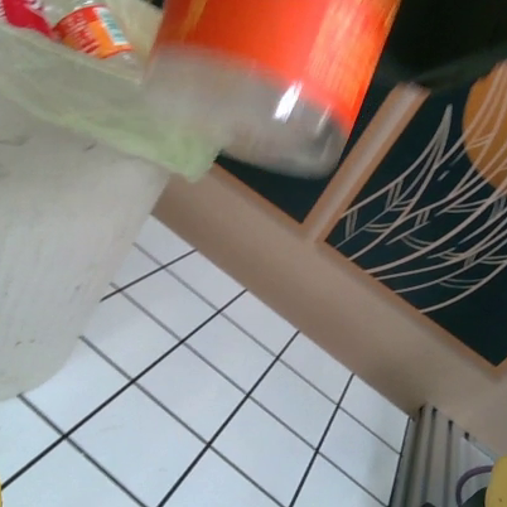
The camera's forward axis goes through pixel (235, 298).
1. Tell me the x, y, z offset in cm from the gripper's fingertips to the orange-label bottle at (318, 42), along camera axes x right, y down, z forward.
(2.1, -10.4, 4.1)
